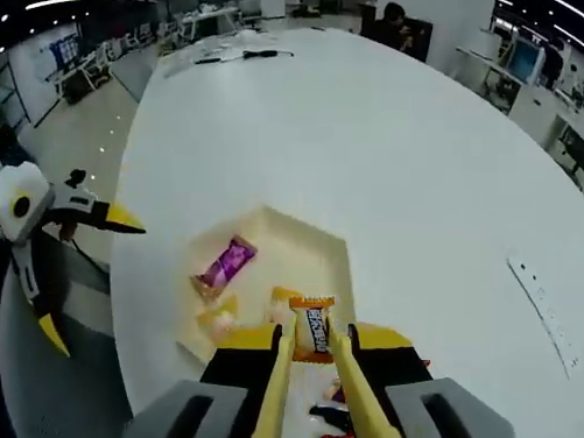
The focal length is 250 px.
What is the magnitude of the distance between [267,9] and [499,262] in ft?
21.089

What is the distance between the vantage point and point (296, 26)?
12.701ft

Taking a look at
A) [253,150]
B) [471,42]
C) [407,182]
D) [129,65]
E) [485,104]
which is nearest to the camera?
[407,182]

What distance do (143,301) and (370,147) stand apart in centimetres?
46.1

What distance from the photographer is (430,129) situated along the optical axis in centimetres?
49.1

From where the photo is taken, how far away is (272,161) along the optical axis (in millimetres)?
424

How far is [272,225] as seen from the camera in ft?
1.066

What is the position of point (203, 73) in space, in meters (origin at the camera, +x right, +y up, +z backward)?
(-0.341, 0.530, -0.758)

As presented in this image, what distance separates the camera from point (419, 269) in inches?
11.40

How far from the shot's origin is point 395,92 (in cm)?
61.1

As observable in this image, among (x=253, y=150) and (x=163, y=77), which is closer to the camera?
(x=253, y=150)

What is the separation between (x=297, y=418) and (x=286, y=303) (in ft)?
0.432

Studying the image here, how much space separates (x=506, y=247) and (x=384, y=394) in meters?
0.408

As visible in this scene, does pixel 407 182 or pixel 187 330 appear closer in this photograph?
pixel 187 330

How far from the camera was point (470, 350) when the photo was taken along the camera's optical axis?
214 mm

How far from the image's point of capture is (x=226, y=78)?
69.3cm

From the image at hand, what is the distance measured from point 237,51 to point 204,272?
1.009 metres

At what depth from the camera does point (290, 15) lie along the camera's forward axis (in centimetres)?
452.1

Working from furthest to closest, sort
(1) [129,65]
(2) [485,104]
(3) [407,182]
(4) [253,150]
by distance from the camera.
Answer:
(1) [129,65] → (2) [485,104] → (4) [253,150] → (3) [407,182]

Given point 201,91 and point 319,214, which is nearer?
point 319,214

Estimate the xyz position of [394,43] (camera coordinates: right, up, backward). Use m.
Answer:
(0.992, 1.799, -1.880)

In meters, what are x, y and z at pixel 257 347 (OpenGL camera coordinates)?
(-0.014, -0.048, -0.084)

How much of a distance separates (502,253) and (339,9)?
640.4cm
